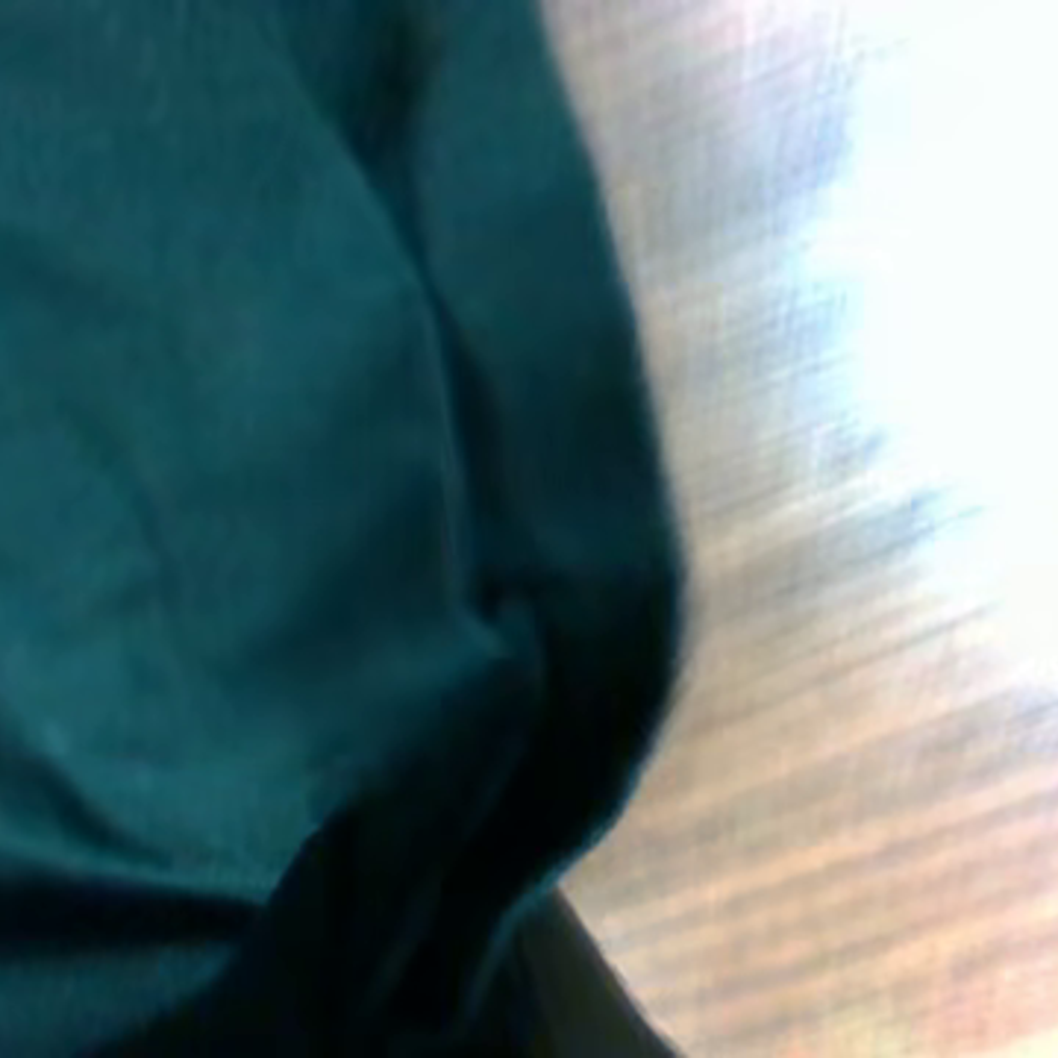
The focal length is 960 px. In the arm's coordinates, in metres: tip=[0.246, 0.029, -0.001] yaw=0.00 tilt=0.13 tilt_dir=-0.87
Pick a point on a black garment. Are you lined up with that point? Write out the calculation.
Black garment: pixel (92, 548)
Where the gripper would land: (426, 843)
Offset right in the picture: about -0.029 m
Offset up in the picture: about 0.033 m
Picture right, in the arm's axes = (cos(yaw), sin(yaw)) = (cos(0.00), sin(0.00)) = (1.000, 0.000)
Picture up, in the arm's axes = (-sin(yaw), cos(yaw)) = (0.000, 1.000)
Move = offset right * picture right + offset up * picture up = -0.029 * (1.000, 0.000) + 0.033 * (0.000, 1.000) = (-0.029, 0.033) m
Goal = tip + move = (0.246, 0.029) + (-0.029, 0.033) = (0.217, 0.062) m
Length of the move = sqrt((-0.029)^2 + 0.033^2) = 0.044 m
Lined up (within 0.02 m)? 0.044 >= 0.02, so no
